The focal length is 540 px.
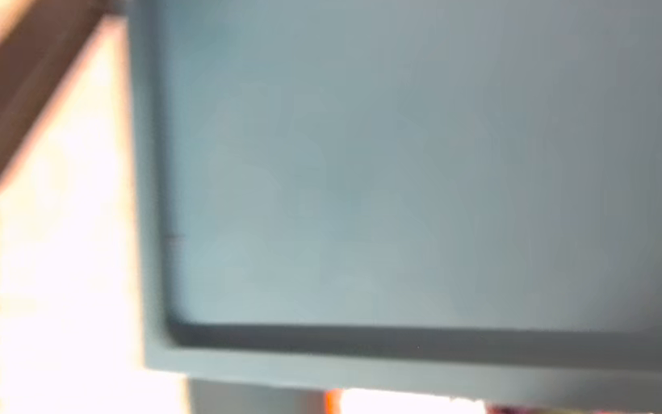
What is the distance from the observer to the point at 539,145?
9.1 cm

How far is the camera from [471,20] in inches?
3.88

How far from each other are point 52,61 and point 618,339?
128 mm

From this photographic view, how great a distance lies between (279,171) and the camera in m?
0.126

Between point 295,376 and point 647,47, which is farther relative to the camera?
point 295,376

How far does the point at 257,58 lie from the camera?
129 millimetres

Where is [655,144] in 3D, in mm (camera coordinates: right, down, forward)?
(52, -10, 78)

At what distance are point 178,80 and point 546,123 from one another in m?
0.090

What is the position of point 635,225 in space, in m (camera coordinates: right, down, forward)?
(0.049, 0.003, 0.079)

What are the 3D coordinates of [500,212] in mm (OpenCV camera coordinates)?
(31, 1, 95)

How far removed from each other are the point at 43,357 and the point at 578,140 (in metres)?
0.691

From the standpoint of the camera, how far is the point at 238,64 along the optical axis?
0.434 ft

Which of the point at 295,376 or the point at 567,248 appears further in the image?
the point at 295,376

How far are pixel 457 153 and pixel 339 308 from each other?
0.039 meters

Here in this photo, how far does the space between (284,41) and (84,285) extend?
55.5 cm

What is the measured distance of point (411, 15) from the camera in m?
0.106

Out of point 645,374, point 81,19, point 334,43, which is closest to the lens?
point 645,374

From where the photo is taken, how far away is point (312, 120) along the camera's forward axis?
0.396 ft

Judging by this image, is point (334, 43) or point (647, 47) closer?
point (647, 47)

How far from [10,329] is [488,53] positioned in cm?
74.0

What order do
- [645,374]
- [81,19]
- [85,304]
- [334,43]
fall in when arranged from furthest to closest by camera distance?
1. [85,304]
2. [81,19]
3. [334,43]
4. [645,374]

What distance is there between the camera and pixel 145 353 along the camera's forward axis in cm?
14.5

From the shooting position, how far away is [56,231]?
2.149 ft
